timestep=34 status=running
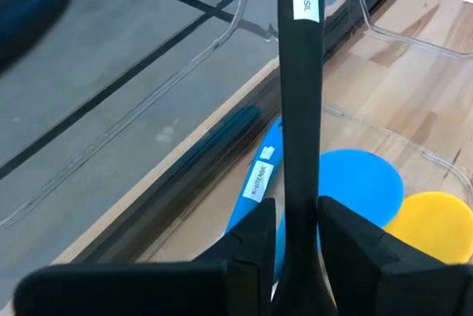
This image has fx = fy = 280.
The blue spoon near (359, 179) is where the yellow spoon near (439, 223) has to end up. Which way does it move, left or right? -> left
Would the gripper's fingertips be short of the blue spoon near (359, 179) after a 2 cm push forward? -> yep
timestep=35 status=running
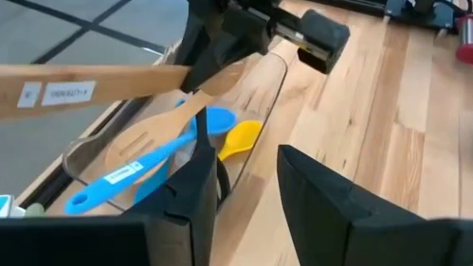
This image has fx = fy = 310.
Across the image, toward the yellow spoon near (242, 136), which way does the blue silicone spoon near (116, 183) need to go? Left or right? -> right
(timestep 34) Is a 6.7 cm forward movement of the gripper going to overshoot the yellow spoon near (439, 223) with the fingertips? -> yep
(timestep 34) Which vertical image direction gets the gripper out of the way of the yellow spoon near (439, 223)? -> up
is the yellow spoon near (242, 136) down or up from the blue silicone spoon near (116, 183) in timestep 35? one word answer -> up
